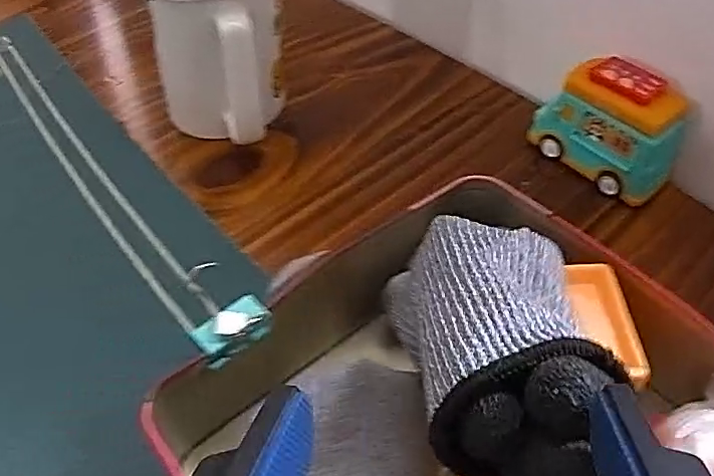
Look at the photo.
Where would the toy bus land, top or bottom, once the image is given a quarter-turn counterclockwise? -> top
If the camera had to dodge the toy bus, which way should it dodge, right or left? -> left
